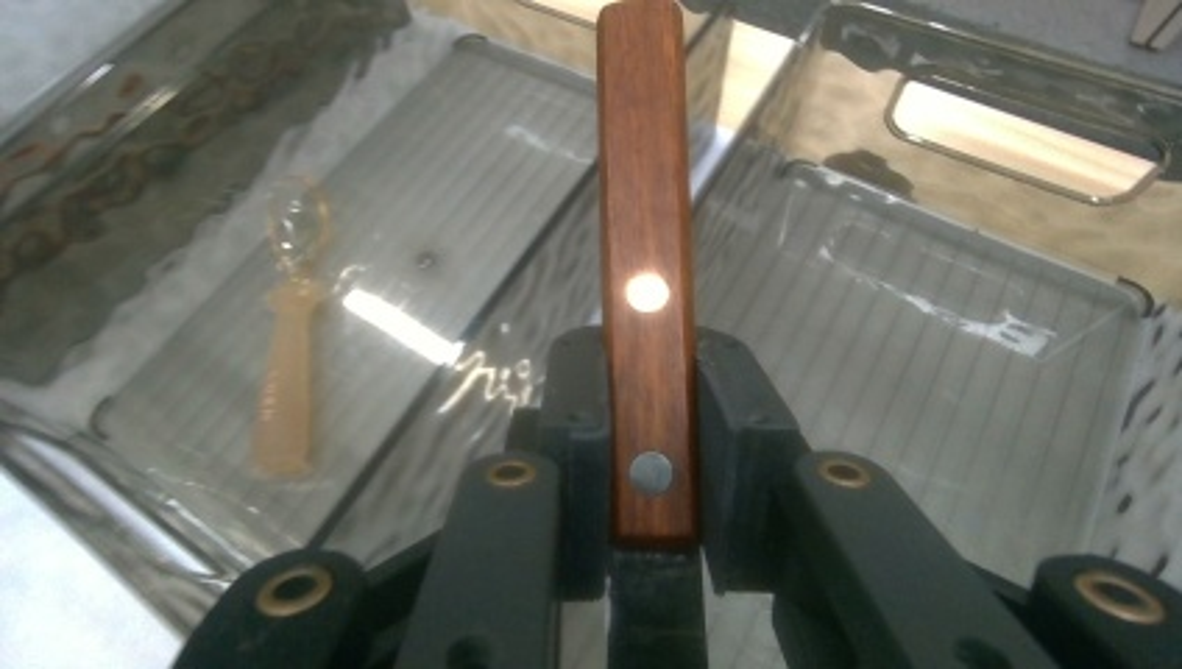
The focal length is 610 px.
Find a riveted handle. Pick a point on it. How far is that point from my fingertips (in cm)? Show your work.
Where the fingertips would meet: at (638, 369), depth ~ 11.2 cm
Riveted handle: at (642, 210), depth ~ 8.9 cm
Forward = object depth - fingertip depth = 8.9 - 11.2 = -2.3 cm
Right of the fingertips ~ -0.1 cm
Down from the fingertips ~ -2.5 cm
Distance = sqrt(forward**2 + right**2 + down**2) = sqrt((-2.3)**2 + (-0.1)**2 + (-2.5)**2) = 3.4 cm
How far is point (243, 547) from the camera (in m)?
0.212
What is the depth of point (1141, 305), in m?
0.226
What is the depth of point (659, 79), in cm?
9.0
